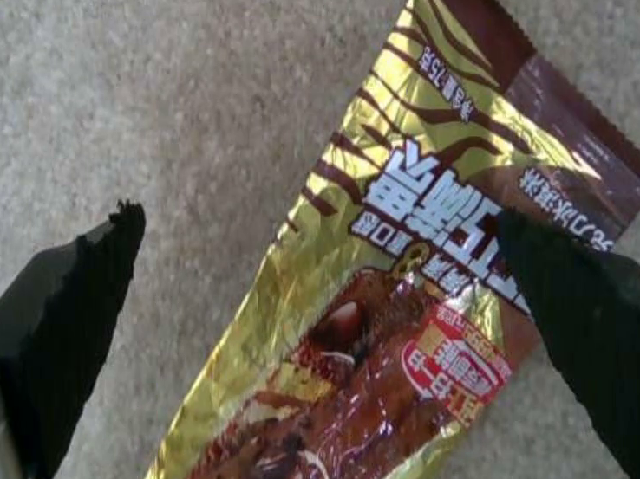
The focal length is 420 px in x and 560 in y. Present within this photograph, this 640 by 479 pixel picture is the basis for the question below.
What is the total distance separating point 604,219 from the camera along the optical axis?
114mm

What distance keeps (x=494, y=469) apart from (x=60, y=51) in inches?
6.92

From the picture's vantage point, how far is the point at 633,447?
84mm

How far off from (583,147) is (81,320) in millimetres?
124

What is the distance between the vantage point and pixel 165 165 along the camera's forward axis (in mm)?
138

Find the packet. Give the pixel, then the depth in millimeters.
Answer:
(405, 299), 126 millimeters

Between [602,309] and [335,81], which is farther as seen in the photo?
[335,81]

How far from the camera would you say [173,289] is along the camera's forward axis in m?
0.14

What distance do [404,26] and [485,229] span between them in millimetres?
47

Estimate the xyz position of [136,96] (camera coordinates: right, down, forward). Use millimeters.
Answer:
(-62, -37, 138)

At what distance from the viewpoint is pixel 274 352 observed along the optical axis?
13.1 cm

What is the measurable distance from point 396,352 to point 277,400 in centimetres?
3.8

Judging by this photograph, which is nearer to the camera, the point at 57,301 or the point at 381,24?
the point at 57,301

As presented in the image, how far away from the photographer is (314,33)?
0.414 ft

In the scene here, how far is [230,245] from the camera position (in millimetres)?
137

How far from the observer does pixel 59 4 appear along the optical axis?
14.0cm

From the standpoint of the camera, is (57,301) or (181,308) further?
(181,308)

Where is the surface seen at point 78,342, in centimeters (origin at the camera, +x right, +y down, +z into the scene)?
(-5.0, 1.6, 8.5)
